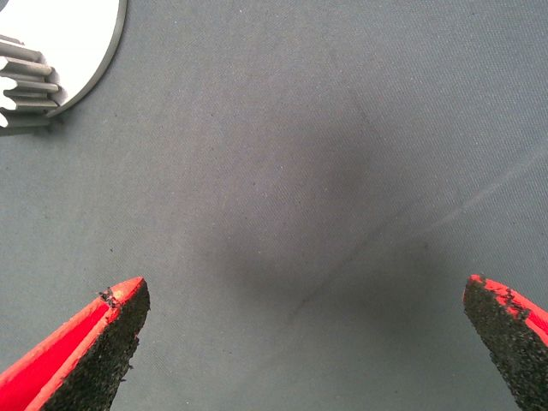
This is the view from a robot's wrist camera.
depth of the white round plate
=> 14.8 centimetres from the camera.
